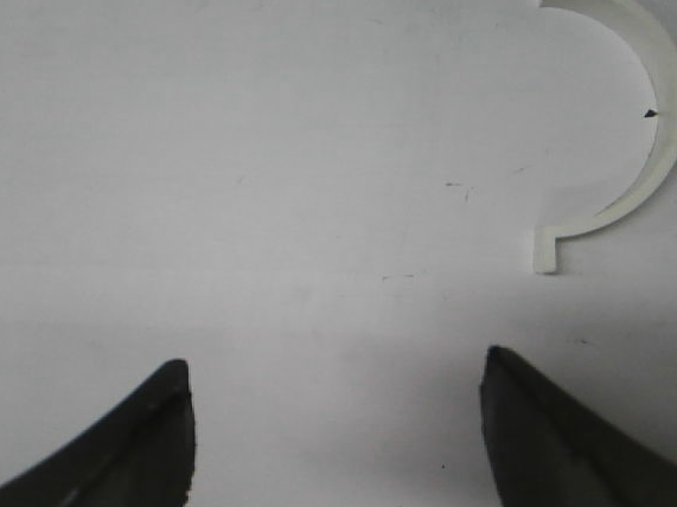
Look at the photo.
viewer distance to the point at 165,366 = 108 mm
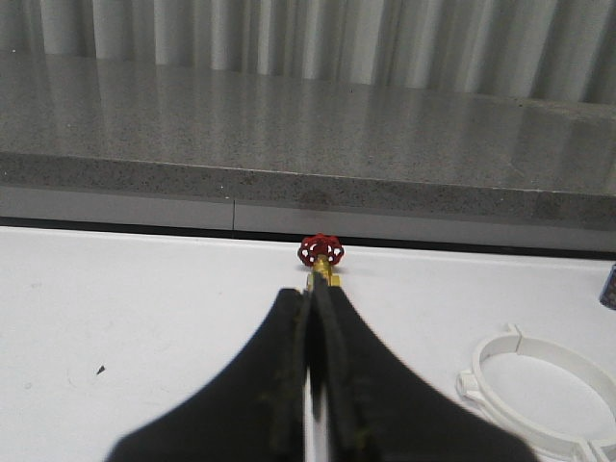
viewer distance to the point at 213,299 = 481 mm
